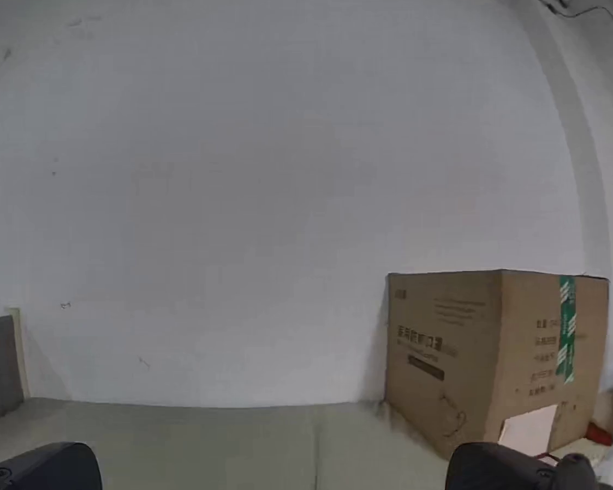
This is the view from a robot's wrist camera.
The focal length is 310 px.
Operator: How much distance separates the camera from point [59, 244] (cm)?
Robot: 96.3
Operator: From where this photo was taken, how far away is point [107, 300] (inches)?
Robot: 38.5
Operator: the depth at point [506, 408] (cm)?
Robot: 55.6
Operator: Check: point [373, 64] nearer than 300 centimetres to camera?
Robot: yes
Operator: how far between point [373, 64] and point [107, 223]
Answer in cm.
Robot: 131.8
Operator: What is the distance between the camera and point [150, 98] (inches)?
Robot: 43.2
